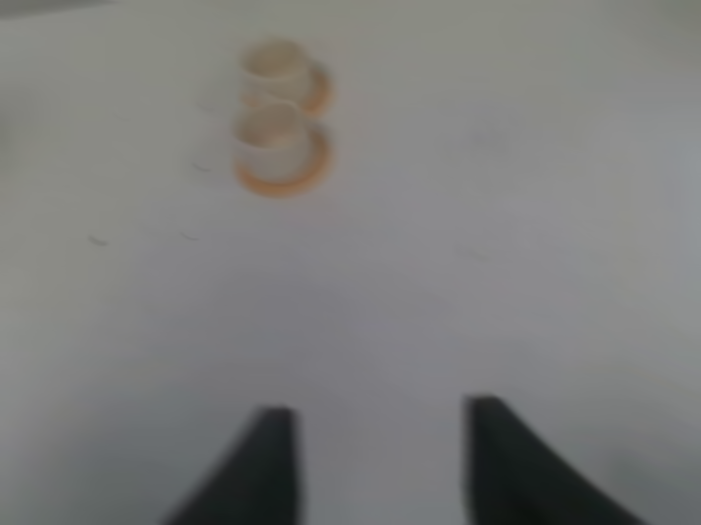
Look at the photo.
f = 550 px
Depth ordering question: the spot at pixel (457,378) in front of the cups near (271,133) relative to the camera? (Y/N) Y
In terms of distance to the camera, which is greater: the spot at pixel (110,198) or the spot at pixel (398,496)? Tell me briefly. The spot at pixel (110,198) is the farther one.
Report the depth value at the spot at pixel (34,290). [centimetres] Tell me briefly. Around 42.1 centimeters.
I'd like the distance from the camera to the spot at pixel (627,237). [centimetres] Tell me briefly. It's about 38.4 centimeters away.
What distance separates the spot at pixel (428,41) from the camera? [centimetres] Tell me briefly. 54.3 centimeters or so.
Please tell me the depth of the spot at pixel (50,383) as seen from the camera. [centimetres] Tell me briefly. The camera is 37.4 centimeters from the spot at pixel (50,383).
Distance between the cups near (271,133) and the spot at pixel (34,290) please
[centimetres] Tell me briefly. I get 22.0 centimeters.
